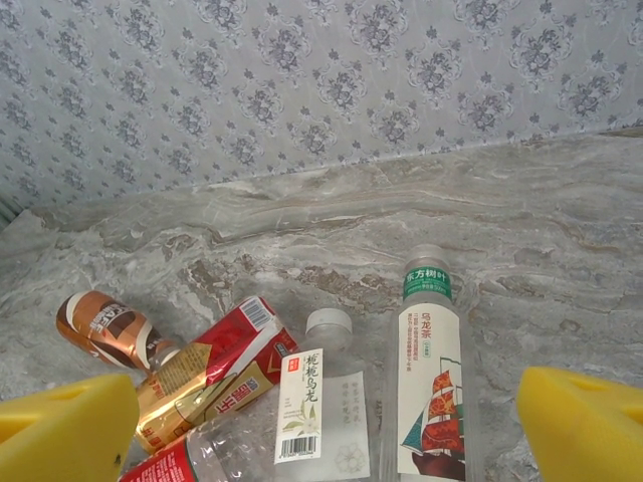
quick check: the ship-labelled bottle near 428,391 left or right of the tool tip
right

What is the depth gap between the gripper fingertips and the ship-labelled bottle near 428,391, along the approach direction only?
approx. 11.3 cm

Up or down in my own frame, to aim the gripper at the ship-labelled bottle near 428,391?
down

